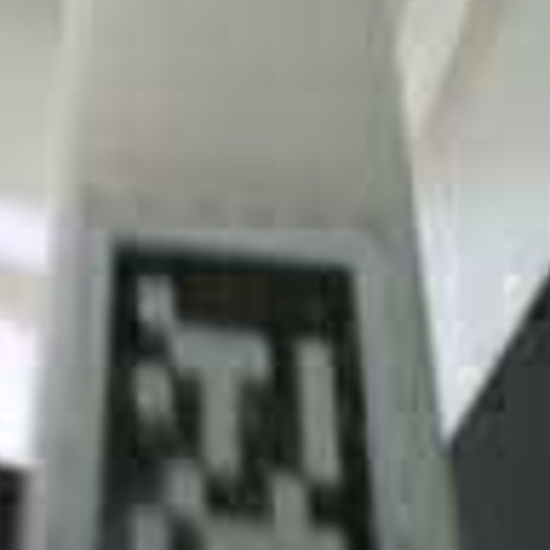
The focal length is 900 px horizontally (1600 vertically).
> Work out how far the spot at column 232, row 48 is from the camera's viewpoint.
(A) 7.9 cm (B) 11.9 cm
(A) 7.9 cm
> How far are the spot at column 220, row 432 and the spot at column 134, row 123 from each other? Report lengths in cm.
1.7 cm
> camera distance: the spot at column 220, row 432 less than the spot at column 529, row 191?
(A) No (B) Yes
(B) Yes
